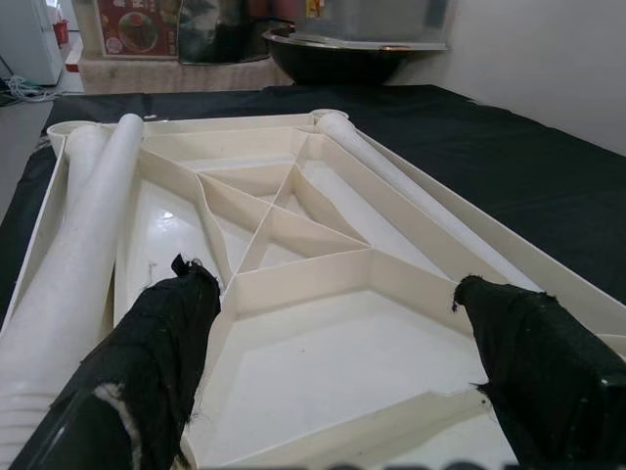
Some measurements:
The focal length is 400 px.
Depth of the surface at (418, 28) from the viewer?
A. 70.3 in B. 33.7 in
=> B
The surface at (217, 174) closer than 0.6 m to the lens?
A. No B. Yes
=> B
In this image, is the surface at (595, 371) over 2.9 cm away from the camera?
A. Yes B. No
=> A
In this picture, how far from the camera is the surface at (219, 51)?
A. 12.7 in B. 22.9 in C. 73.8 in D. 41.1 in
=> D
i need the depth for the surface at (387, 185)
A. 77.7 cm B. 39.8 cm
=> B
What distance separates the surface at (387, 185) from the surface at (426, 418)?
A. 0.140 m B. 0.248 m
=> B
